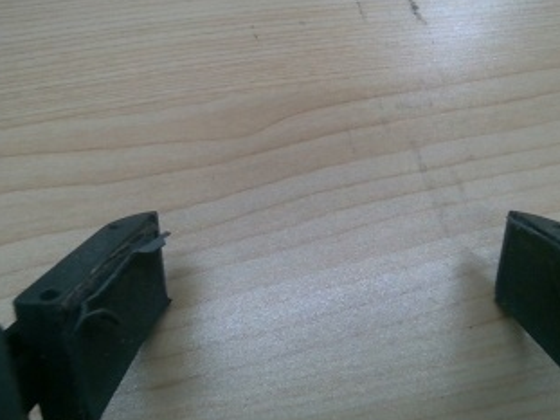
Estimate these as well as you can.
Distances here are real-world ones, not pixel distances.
Q: How far from pixel (x=411, y=255) is pixel (x=512, y=193)?
A: about 3.8 cm
Q: Pixel (x=323, y=119) — depth?
A: about 12.7 cm
Q: When you look at this picture and think about how far things are from the camera, which would you say is nearer, pixel (x=29, y=173) or pixel (x=31, y=40)?
A: pixel (x=29, y=173)
Q: Can you tell how far pixel (x=512, y=193) is from the camera?
A: about 11.3 cm
Q: Pixel (x=521, y=87) to pixel (x=323, y=119), how far?
A: about 7.1 cm
Q: Where along the depth axis is pixel (x=521, y=87), counting from the camera?
A: about 13.2 cm
Q: Work out how far pixel (x=224, y=244) is from pixel (x=29, y=173).
A: about 6.6 cm
Q: From where this photo was taken, how far away is pixel (x=411, y=255)?
A: about 10.5 cm
